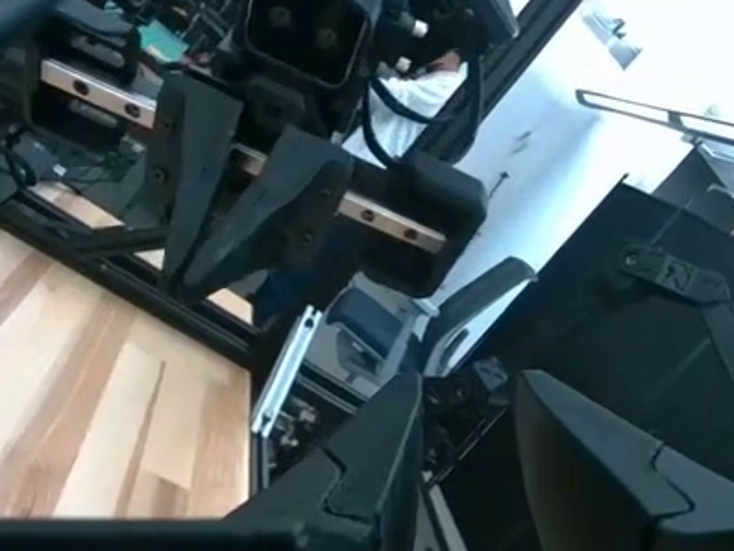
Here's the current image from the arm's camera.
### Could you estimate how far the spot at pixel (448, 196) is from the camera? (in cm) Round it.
24

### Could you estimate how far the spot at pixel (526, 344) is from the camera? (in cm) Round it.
272

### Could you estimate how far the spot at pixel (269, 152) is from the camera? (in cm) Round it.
25

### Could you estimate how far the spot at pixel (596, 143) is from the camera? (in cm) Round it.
425

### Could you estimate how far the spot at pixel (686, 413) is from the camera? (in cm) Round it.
195

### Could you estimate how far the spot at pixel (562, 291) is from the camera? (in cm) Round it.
269

